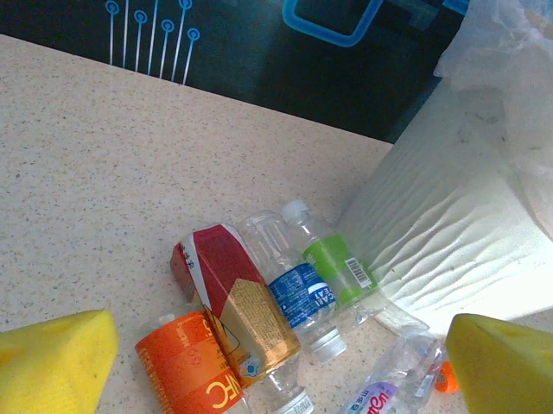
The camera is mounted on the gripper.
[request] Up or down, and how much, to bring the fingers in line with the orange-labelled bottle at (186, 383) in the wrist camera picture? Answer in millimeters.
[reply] Down by 150 mm
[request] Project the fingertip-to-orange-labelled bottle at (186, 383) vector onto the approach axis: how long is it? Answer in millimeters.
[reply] 88 mm
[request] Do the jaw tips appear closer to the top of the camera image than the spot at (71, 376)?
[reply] Yes
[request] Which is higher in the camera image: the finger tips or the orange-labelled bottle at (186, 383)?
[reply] The finger tips
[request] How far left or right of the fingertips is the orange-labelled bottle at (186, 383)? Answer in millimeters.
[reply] Left by 68 mm
